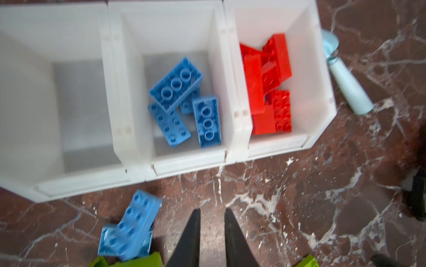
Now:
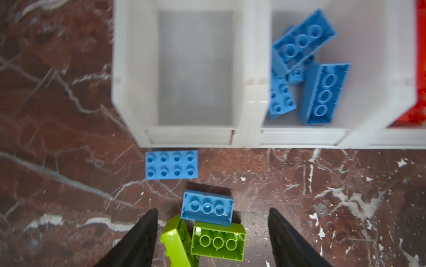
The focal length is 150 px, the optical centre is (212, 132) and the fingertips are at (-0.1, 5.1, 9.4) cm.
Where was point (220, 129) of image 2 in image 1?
[113, 170]
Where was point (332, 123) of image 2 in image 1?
[221, 143]
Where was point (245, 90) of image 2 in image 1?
[114, 141]
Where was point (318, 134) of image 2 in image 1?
[204, 158]
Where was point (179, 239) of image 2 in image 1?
out of view
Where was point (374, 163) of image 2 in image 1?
[269, 166]
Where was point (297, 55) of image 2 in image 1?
[173, 96]
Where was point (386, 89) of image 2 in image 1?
[232, 119]
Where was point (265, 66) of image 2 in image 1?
[129, 117]
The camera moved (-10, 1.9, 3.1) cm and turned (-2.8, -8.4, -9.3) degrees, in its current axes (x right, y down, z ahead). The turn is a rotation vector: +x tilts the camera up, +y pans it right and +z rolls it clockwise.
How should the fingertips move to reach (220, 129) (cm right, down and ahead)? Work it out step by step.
Match in image 1: (113, 170)
Lens distortion: small
Corrected for the turn = (113, 170) rotated by (2.8, 8.4, 9.3) degrees = (139, 146)
Parallax in x = 139 - 220 = -81 px
Pixels from centre = 139 - 212 = -73 px
Depth = (focal length · move right - pixels from centre · move ahead) / parallax = (150 · (-10) - (-73) · 3.1) / (-81) = (-1500 - (-226.3)) / (-81) = -1273.7 / (-81) = 15.7 cm
Right of the camera = (x - centre x) · depth / focal length = (220 - 212) · 15.7 / 150 = 0.8 cm
Down from the camera = (y - centre y) · depth / focal length = (129 - 132) · 15.7 / 150 = -0.3 cm
Offset = (right, down, depth) - fingertips = (0.8, -0.3, 15.7) - (-0.1, 5.1, 9.4) = (0.9, -5.4, 6.3) cm
Would closing now pinch that exact spot? no
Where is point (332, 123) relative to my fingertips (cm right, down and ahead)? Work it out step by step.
Match in image 1: (221, 143)
Lens distortion: small
Corrected for the turn = (221, 143) rotated by (2.8, 8.4, 9.3) degrees = (242, 139)
Parallax in x = 242 - 332 = -90 px
Pixels from centre = 242 - 212 = 30 px
Depth = (focal length · move right - pixels from centre · move ahead) / parallax = (150 · (-10) - 30 · 3.1) / (-90) = (-1500 - 93) / (-90) = -1593 / (-90) = 17.7 cm
Right of the camera = (x - centre x) · depth / focal length = (332 - 212) · 17.7 / 150 = 14.2 cm
Down from the camera = (y - centre y) · depth / focal length = (123 - 132) · 17.7 / 150 = -1.1 cm
Offset = (right, down, depth) - fingertips = (14.2, -1.1, 17.7) - (-0.1, 5.1, 9.4) = (14.3, -6.2, 8.3) cm
Would closing now pinch that exact spot? no
